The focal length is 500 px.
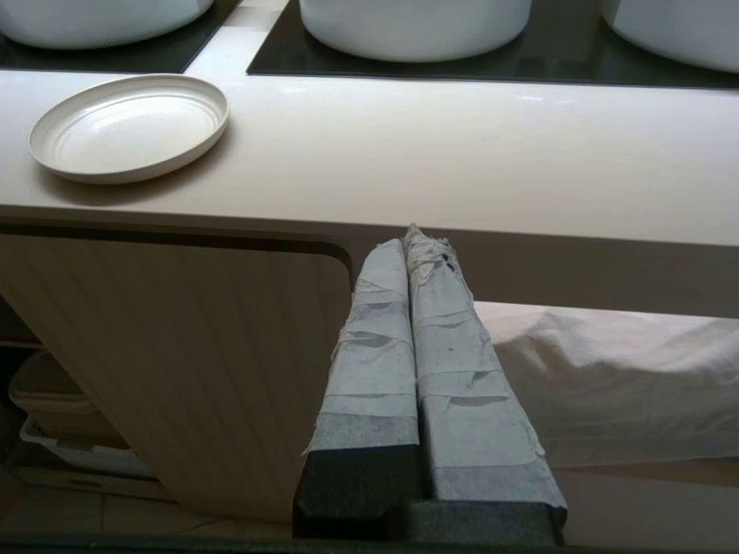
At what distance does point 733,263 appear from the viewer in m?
0.400

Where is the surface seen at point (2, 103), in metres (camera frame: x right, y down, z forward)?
(-0.431, -0.204, 0.571)

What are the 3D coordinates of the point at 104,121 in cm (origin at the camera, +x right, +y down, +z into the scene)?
(-28.9, -16.9, 53.3)

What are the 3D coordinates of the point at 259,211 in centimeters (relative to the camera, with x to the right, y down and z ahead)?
(-9.6, -5.7, 42.8)

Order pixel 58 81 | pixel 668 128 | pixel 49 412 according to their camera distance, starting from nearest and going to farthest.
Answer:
pixel 668 128
pixel 58 81
pixel 49 412

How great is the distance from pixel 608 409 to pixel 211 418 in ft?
1.919

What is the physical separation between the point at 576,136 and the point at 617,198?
0.101 meters

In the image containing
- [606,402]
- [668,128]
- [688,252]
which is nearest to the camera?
[688,252]

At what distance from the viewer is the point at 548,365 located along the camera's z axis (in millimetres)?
687

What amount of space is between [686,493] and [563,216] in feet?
2.078

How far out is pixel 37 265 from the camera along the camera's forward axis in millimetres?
502

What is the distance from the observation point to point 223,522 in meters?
1.104

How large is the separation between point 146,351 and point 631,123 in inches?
24.14

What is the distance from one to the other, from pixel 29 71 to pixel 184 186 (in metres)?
0.368

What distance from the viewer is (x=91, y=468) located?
3.428 feet

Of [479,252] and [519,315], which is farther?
[519,315]

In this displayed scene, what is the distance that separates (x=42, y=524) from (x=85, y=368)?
74.1 cm

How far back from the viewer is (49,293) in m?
0.535

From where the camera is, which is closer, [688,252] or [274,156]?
[688,252]

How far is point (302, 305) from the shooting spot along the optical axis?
0.501m

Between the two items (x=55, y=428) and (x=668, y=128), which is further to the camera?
(x=55, y=428)

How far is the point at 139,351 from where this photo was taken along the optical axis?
1.991 ft

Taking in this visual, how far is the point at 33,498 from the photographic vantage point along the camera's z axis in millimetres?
1139
